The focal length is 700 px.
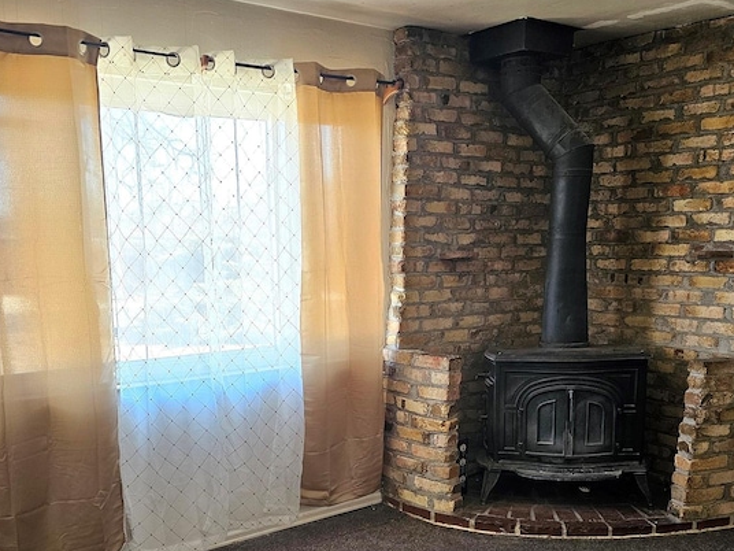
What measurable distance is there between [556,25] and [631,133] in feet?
2.37

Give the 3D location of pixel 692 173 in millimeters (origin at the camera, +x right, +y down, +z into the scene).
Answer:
(1560, -489, 3410)

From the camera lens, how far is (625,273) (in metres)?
3.72

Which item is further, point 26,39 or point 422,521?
point 422,521

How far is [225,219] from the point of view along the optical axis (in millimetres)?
2887

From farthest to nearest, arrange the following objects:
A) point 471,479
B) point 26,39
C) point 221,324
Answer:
1. point 471,479
2. point 221,324
3. point 26,39

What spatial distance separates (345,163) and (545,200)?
1.33 m

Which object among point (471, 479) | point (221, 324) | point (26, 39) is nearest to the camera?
point (26, 39)

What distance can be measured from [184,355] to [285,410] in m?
0.55

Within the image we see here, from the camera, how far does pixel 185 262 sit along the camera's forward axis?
2786mm

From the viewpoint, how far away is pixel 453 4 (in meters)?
3.04

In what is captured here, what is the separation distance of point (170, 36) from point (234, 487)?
1893 mm

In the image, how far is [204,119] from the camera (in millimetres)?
2803

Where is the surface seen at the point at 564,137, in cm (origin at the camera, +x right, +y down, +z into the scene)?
(94, -65, 337)

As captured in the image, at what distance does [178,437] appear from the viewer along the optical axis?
2.84 meters

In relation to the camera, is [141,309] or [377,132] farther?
[377,132]

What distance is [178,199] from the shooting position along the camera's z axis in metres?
2.76

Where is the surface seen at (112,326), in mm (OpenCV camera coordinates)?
(-957, 194, 2629)

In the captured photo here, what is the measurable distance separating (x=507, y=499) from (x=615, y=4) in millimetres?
2277

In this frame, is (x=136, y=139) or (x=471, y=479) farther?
(x=471, y=479)

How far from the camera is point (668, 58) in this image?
3489 mm

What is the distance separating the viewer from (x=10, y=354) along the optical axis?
2431 mm

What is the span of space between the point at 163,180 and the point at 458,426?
5.66 ft
